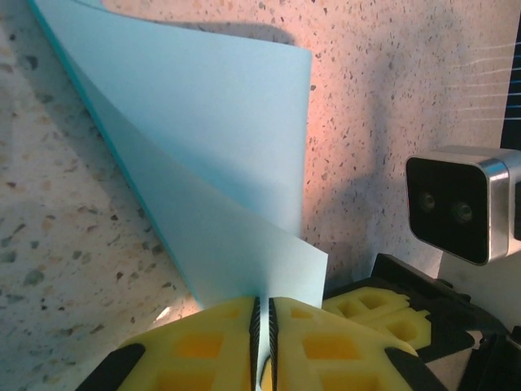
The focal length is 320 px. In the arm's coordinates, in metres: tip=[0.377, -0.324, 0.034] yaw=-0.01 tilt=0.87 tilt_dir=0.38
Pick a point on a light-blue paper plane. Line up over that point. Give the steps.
Light-blue paper plane: pixel (199, 112)
Where the gripper would land: (261, 309)
Error right in the picture ≈ -0.009 m
Error up in the picture ≈ 0.057 m
Picture right, in the arm's axes = (cos(yaw), sin(yaw)) = (cos(-0.01), sin(-0.01)) = (1.000, -0.010)
Picture up, in the arm's axes = (-sin(yaw), cos(yaw)) = (0.010, 1.000)
Move = error right · picture right + error up · picture up = -0.009 · (1.000, -0.010) + 0.057 · (0.010, 1.000) = (-0.008, 0.057) m
Target = tip + move = (0.377, -0.324) + (-0.008, 0.057) = (0.369, -0.267) m
Length of the move = √((-0.008)² + 0.057²) = 0.058 m
Lined up before moving (within 0.02 m)? 0.058 ≥ 0.02, so no
